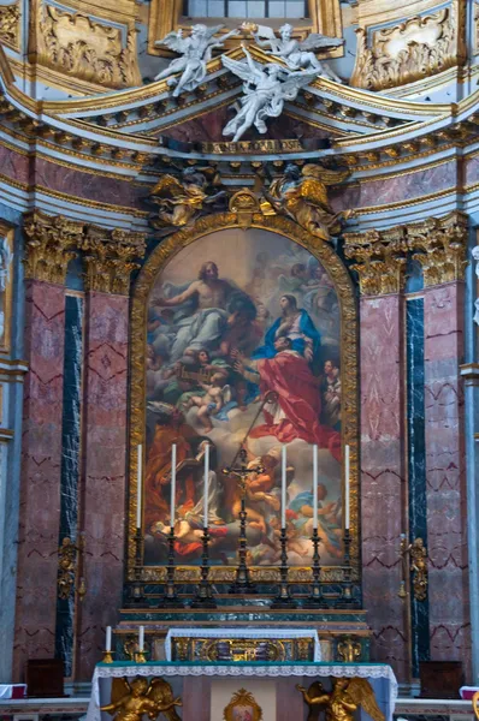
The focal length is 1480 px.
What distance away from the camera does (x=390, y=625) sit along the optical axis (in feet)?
74.7

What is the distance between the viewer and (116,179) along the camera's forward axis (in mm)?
24453

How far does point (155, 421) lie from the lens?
24.1m

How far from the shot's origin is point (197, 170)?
24.7m

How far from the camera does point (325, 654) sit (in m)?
21.8

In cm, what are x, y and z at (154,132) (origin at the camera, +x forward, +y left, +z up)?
(2469, 141, 380)

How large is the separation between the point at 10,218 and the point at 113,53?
153 inches

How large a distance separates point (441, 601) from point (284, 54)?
31.0 ft

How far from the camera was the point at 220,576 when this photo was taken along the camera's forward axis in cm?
2341

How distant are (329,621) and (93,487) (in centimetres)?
430

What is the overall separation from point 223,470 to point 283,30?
7559mm

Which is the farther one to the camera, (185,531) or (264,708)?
(185,531)

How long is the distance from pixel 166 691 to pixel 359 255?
873 centimetres

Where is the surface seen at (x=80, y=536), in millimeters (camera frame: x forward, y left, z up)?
(23031, 2477, -2739)

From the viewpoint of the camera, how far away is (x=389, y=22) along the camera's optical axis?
25.0 metres

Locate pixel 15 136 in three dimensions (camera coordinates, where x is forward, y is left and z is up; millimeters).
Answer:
(23109, 3498, 3498)

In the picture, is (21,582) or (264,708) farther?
(21,582)

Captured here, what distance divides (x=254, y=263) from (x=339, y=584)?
5.57 m

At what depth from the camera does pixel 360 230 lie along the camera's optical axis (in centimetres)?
2442

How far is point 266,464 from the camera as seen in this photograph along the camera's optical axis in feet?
78.6
